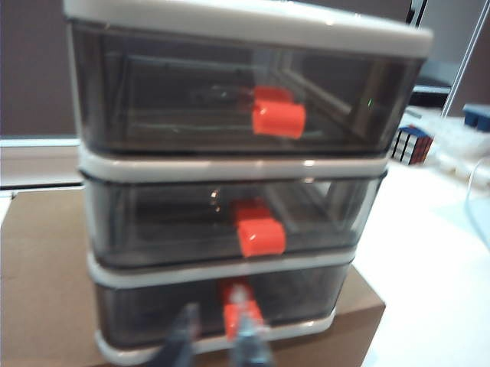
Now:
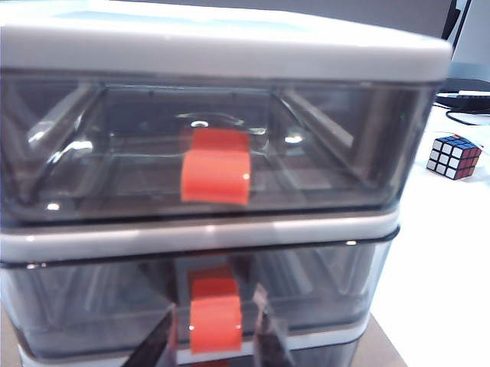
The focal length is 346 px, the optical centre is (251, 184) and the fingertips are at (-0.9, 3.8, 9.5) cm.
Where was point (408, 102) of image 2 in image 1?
[400, 74]
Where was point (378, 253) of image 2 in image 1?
[370, 189]
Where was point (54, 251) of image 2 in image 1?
[151, 174]
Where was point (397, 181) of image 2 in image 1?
[387, 137]
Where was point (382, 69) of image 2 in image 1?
[386, 48]
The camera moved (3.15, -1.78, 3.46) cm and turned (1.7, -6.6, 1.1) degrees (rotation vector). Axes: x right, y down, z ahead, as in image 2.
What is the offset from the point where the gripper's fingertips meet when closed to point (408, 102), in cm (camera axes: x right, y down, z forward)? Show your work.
Same point in image 1: (400, 74)
Lens distortion: small
Without the rotation = (400, 74) rotated by (-1.7, 6.6, -1.1) degrees = (446, 76)
Parallax in x = 446 - 408 = 38 px
Pixels from centre = 446 - 251 = 195 px
Depth = (focal length × move right - pixels from centre × move ahead) / parallax = (346 × 3.15 - 195 × 3.46) / 38 = (1089.9 - 674.7) / 38 = 415.2 / 38 = 10.9 cm
Right of the camera = (x - centre x) × depth / focal length = (408 - 251) × 10.9 / 346 = 4.9 cm
Down from the camera = (y - centre y) × depth / focal length = (102 - 184) × 10.9 / 346 = -2.6 cm
From the fingertips = (right, down, depth) - fingertips = (4.9, -2.6, 10.9) - (-0.9, 3.8, 9.5) = (5.8, -6.4, 1.4) cm
Between the fingers? no
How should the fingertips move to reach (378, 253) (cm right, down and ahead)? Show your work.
Same point in image 1: (370, 189)
Lens distortion: small
Without the rotation = (370, 189) rotated by (-1.7, 6.6, -1.1) degrees = (417, 197)
Parallax in y = 197 - 253 = -56 px
Pixels from centre = 197 - 184 = 13 px
Depth = (focal length × move down - pixels from centre × move ahead) / parallax = (346 × (-1.78) - 13 × 3.46) / (-56) = (-615.88 - 44.98) / (-56) = -660.86 / (-56) = 11.8 cm
Right of the camera = (x - centre x) × depth / focal length = (378 - 251) × 11.8 / 346 = 4.3 cm
Down from the camera = (y - centre y) × depth / focal length = (253 - 184) × 11.8 / 346 = 2.4 cm
From the fingertips = (right, down, depth) - fingertips = (4.3, 2.4, 11.8) - (-0.9, 3.8, 9.5) = (5.2, -1.4, 2.3) cm
Between the fingers? no
